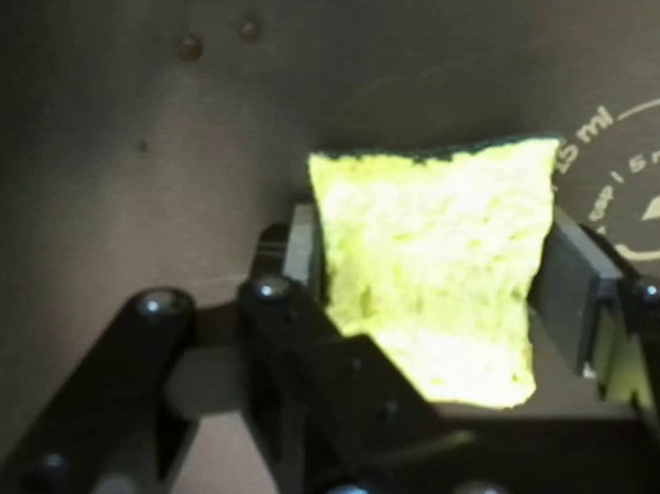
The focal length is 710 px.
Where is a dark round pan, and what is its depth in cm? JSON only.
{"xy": [146, 7], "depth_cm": 14.2}
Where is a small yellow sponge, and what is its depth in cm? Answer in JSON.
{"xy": [437, 221], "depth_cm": 14.7}
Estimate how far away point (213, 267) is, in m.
0.174
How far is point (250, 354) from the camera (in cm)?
11.3
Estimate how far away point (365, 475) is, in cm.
7.5
